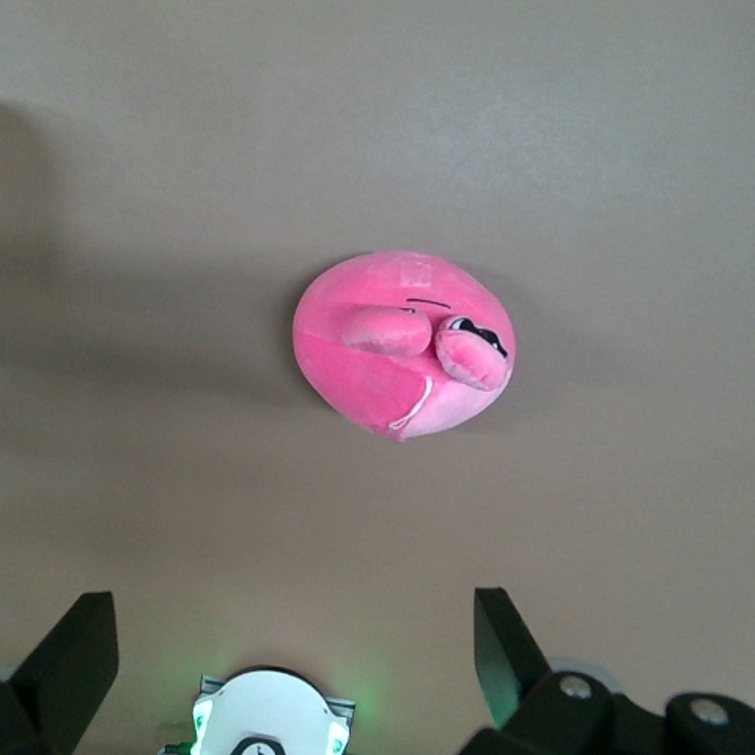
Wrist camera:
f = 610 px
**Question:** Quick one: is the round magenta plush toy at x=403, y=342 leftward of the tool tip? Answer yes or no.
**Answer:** No.

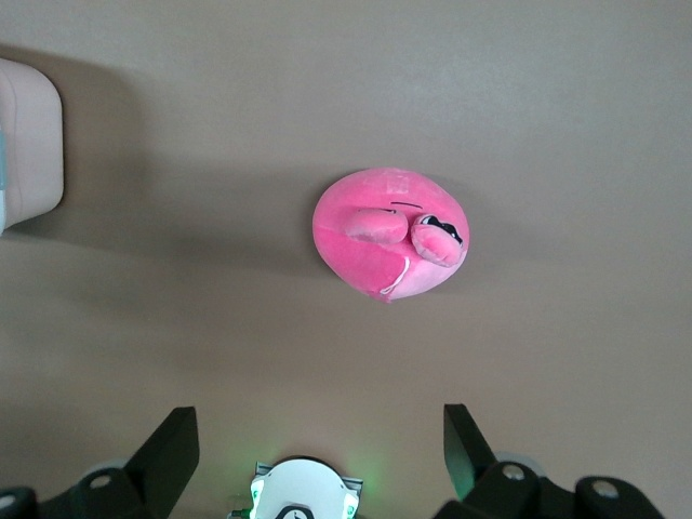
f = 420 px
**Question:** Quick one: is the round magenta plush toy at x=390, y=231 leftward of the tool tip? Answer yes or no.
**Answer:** No.

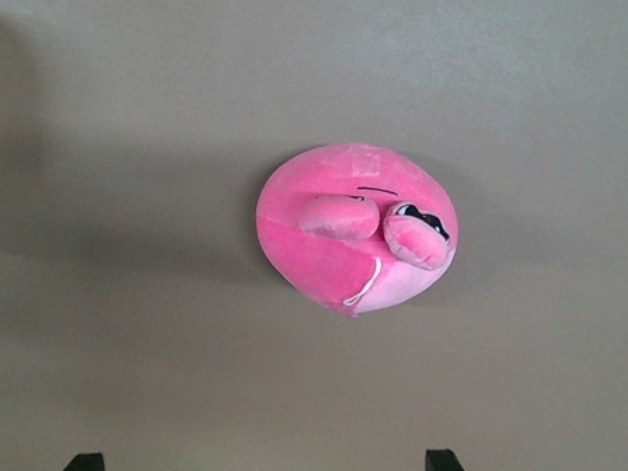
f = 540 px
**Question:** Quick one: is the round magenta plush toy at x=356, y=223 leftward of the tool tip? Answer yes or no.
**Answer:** No.

